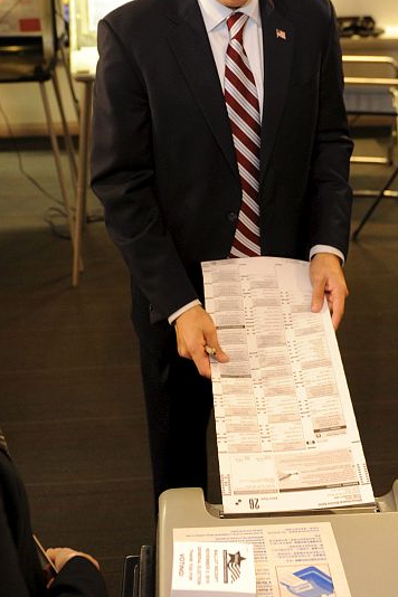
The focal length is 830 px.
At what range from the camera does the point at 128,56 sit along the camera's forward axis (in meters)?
1.47

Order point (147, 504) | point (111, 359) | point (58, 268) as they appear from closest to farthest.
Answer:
1. point (147, 504)
2. point (111, 359)
3. point (58, 268)

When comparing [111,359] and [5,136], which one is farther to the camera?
[5,136]

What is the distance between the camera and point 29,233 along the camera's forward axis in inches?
163

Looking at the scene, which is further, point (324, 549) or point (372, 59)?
point (372, 59)

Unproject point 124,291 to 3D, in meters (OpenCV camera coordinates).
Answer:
(-0.31, -0.03, 3.54)

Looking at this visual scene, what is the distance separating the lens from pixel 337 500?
43.4 inches

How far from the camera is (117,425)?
2.67 metres

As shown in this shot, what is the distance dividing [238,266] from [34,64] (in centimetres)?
258

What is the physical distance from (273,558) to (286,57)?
0.90 m

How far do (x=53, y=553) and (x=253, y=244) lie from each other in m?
0.76

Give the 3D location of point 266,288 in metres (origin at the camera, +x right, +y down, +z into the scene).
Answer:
(0.11, -0.02, 1.37)

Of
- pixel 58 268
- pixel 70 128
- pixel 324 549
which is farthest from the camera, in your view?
pixel 70 128

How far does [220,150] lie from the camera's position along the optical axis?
150cm

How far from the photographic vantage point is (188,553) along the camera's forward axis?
1.00 metres

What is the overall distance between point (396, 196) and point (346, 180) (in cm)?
291

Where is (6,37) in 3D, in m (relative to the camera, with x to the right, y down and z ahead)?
(-0.87, -1.18, 3.75)

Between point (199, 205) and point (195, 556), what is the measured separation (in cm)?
72

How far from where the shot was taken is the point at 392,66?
493 cm

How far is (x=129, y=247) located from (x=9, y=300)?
2.10 m

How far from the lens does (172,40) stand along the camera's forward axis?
1.47 m

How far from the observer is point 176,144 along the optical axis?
150 centimetres

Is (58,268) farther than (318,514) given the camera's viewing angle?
Yes
